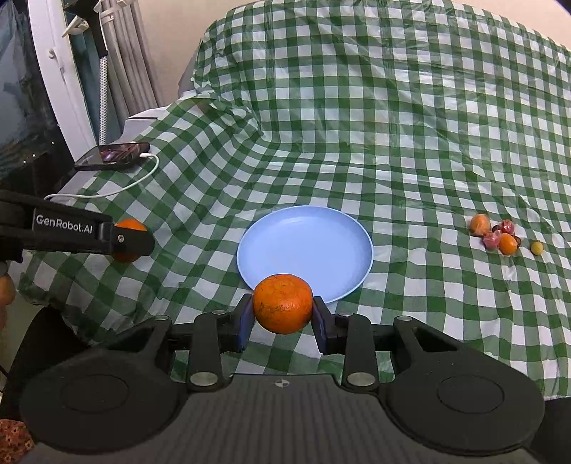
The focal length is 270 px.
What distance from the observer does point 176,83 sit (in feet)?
2.97

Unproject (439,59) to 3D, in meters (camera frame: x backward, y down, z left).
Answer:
(-0.459, -0.438, -0.380)

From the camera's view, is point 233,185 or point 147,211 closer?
point 147,211

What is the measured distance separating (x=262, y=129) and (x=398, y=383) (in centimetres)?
70.2

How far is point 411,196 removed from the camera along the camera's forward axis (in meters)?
0.49

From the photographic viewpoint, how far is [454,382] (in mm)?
48

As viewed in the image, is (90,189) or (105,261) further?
(90,189)

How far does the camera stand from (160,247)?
1.314 feet

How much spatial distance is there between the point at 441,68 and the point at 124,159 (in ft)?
2.35

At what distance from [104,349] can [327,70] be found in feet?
2.28

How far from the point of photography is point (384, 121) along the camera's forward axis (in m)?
0.57

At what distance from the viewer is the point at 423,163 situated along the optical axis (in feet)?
1.79

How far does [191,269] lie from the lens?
40.7 centimetres

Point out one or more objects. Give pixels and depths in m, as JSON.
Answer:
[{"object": "green-and-white checked cloth", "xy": [357, 125], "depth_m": 0.593}]

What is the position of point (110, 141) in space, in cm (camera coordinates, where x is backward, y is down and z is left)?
(-74.2, -33.8, 60.7)

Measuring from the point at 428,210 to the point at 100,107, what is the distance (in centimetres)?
92.2

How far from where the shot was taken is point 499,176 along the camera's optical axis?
47.3cm

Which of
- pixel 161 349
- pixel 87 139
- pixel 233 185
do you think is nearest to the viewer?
pixel 161 349
